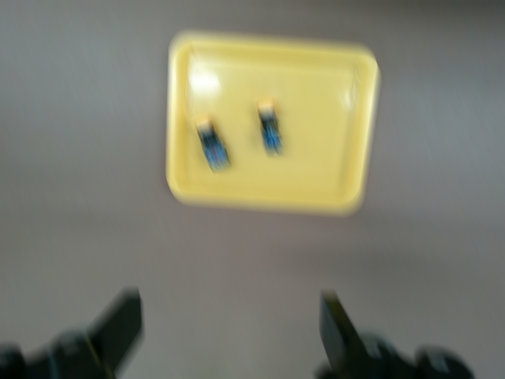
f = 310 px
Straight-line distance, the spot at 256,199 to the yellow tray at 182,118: 7.3 inches.
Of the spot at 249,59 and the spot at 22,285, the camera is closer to the spot at 249,59.
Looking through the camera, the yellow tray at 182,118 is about 20.4 inches away.
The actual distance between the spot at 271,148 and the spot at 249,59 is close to 6.0 inches.
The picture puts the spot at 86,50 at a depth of 19.9 inches.
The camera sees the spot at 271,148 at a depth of 19.8 inches.
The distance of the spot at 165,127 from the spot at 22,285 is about 16.6 inches.
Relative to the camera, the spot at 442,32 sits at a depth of 19.5 inches.
